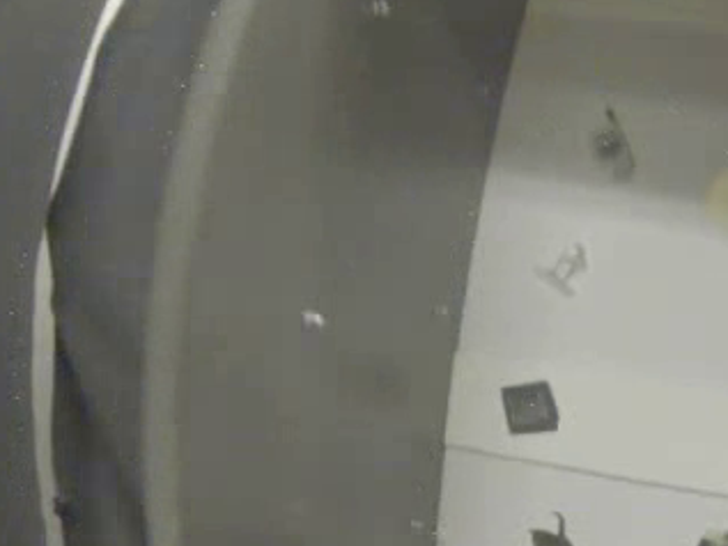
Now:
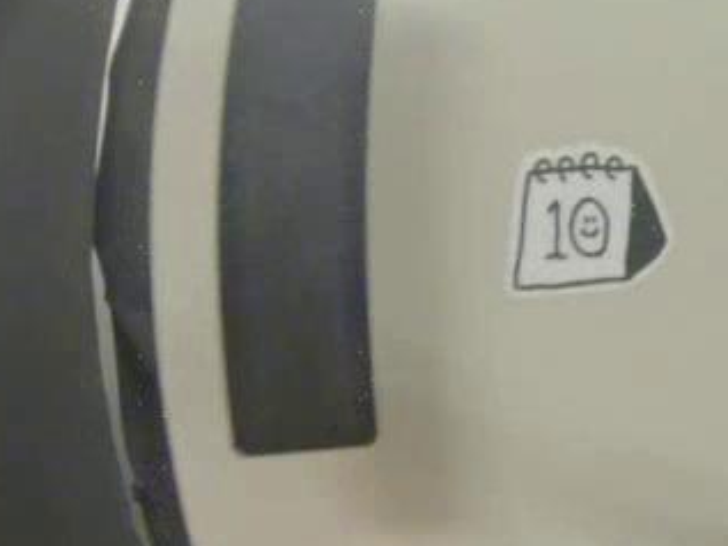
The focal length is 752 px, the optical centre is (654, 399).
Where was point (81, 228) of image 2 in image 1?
[36, 217]
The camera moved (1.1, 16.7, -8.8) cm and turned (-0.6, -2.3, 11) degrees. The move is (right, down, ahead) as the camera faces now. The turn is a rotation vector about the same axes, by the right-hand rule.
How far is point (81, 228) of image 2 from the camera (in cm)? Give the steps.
Match in image 1: (36, 217)
Lens distortion: too large to triangulate
Depth by eye ≈ 85.5 cm
